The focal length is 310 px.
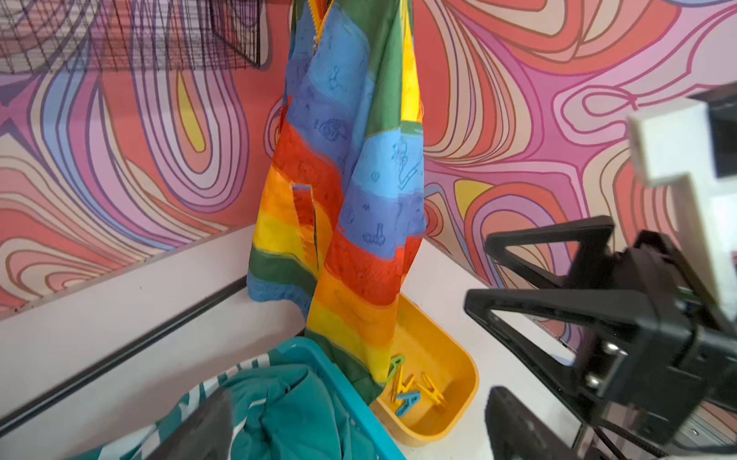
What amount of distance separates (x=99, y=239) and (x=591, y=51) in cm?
89.0

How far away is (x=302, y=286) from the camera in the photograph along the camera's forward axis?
1.569ft

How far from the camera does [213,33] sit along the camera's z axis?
20.51 inches

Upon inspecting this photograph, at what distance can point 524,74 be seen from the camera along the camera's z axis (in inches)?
22.39

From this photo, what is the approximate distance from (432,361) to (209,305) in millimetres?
407

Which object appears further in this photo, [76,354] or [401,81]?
[76,354]

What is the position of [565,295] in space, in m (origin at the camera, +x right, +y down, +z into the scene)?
(0.098, 0.031, 0.155)

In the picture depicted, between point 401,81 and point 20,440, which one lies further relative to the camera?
point 20,440

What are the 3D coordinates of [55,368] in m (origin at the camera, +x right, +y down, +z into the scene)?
(-0.458, 0.190, 0.429)

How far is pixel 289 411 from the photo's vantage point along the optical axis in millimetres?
307

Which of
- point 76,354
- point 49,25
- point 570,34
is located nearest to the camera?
point 49,25

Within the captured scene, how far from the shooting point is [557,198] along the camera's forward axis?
0.593 m

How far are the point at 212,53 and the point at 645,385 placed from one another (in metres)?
0.666

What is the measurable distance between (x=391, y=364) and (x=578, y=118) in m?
0.500

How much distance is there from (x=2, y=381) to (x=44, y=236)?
0.205 m

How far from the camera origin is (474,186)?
2.351 feet

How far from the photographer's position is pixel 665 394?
139 mm

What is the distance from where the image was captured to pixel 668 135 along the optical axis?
134 mm

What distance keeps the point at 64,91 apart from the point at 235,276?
36.8cm

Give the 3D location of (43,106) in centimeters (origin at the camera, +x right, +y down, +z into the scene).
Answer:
(-46.0, -16.3, 41.9)

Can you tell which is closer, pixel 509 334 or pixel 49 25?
pixel 509 334

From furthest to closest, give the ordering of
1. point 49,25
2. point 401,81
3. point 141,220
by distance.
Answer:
point 141,220 → point 49,25 → point 401,81

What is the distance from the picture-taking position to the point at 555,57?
0.528 metres
